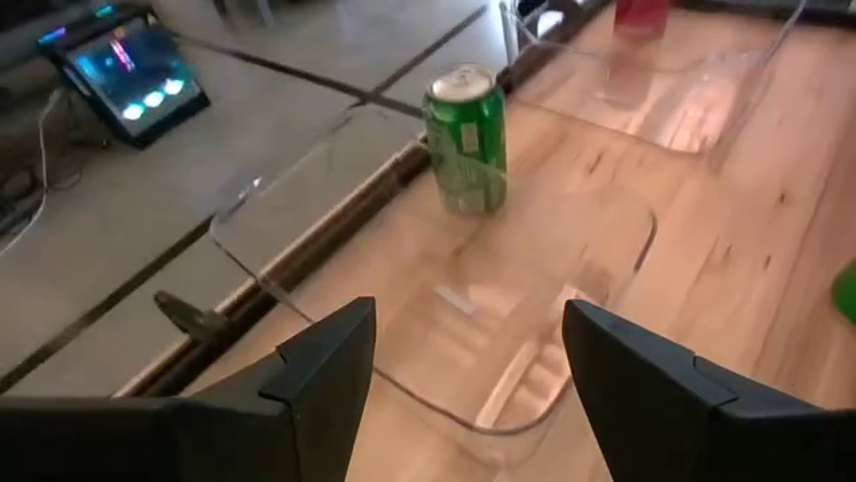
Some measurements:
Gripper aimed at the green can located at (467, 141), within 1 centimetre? No.
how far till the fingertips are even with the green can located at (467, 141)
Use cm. 25.2 centimetres.
